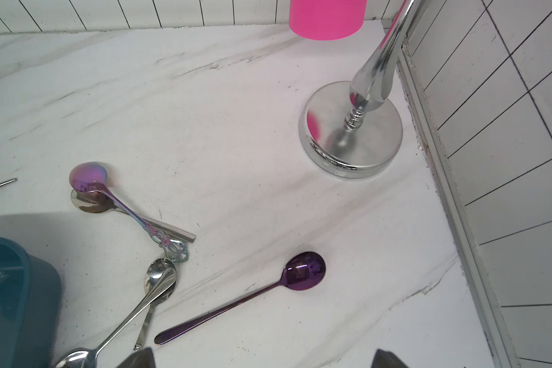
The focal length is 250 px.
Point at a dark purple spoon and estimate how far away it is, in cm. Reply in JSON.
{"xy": [304, 272], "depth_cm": 29.0}
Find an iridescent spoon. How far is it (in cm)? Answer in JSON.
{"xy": [88, 176], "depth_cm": 33.2}
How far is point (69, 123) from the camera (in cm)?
37.4
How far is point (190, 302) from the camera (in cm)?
29.8
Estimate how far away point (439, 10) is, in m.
0.417
